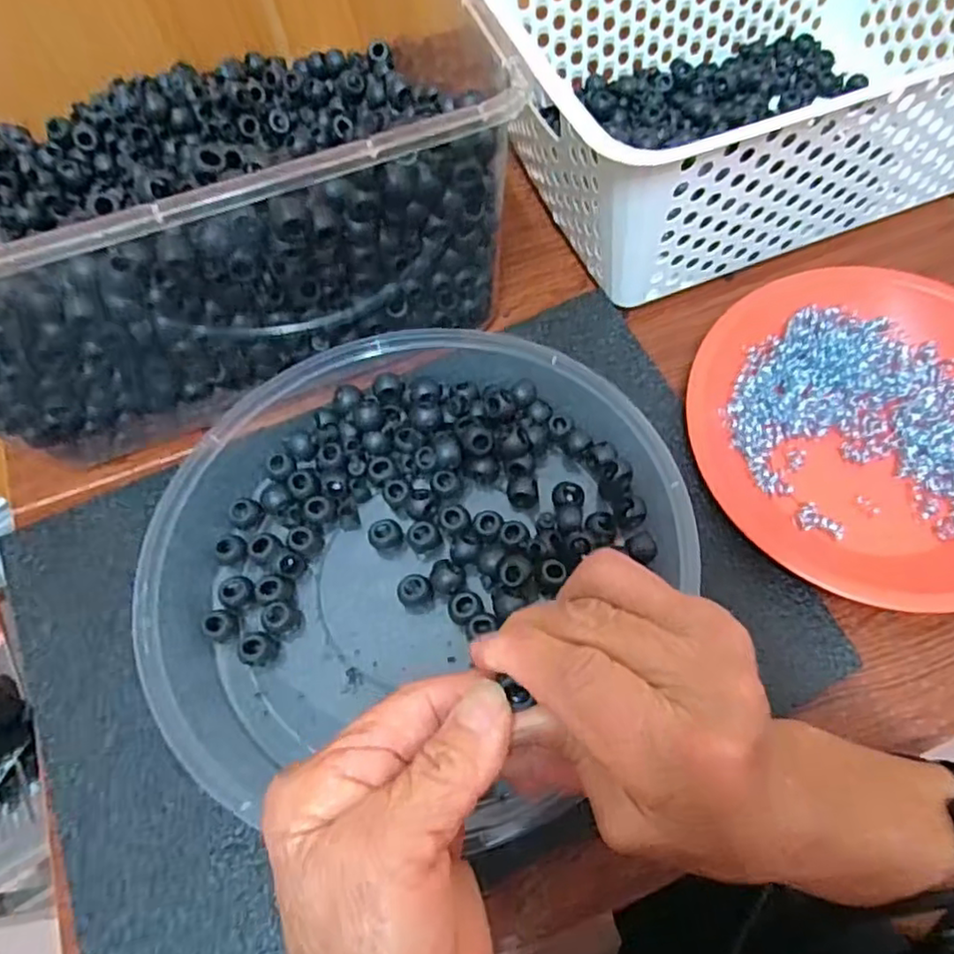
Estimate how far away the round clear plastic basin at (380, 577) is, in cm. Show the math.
Opposite edges: (141, 693), (652, 424)
Real span ~ 26.4 cm
Span in the image = sqrt((652 - 141)**2 + (693 - 424)**2) = 577 px
Focal length ~ 670 px
Depth = focal length * real span / span in the image = 670 * 26.4 / 577 = 30.7 cm
